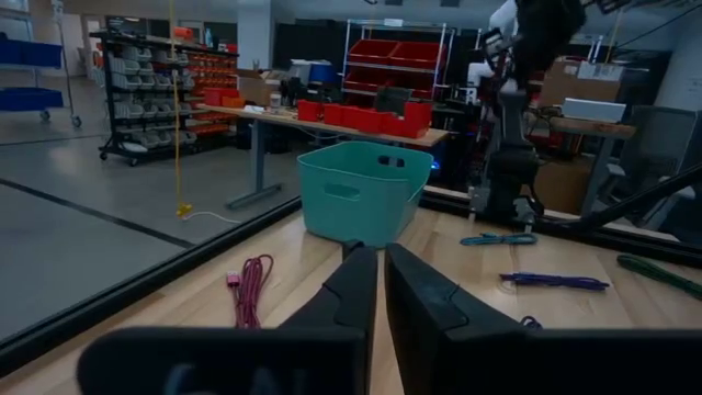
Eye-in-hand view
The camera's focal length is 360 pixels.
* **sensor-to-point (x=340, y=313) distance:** 0.06 meters
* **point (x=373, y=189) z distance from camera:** 0.50 meters
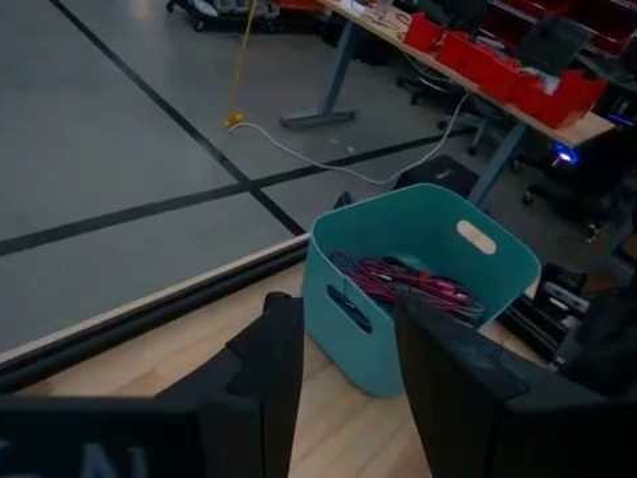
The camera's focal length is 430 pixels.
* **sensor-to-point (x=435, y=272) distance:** 0.61 meters
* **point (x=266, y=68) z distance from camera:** 3.47 meters
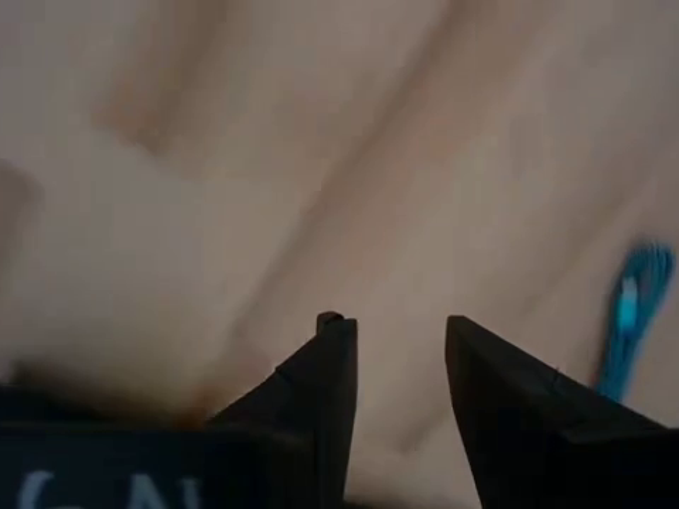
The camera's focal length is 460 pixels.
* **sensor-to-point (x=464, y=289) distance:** 0.25 meters
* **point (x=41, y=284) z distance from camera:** 0.20 meters
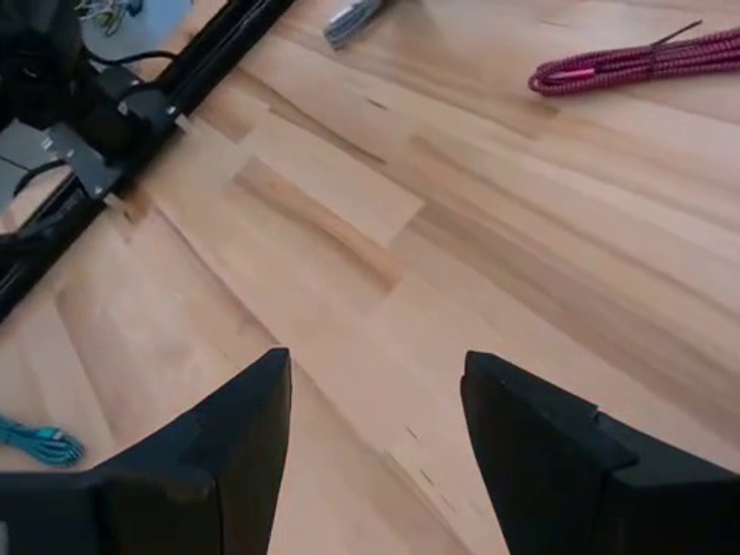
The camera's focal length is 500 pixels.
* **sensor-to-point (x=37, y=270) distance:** 0.48 meters
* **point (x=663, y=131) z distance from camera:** 0.29 meters
